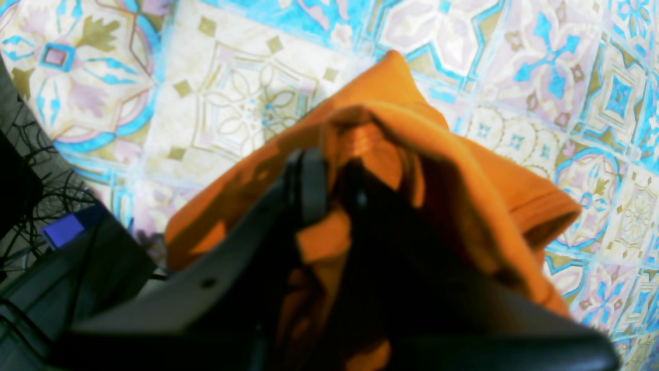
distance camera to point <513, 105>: 7 inches
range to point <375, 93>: 6 inches
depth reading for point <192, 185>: 6 inches
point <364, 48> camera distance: 6 inches
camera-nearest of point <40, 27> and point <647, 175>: Point <40, 27>
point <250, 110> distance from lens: 6 inches
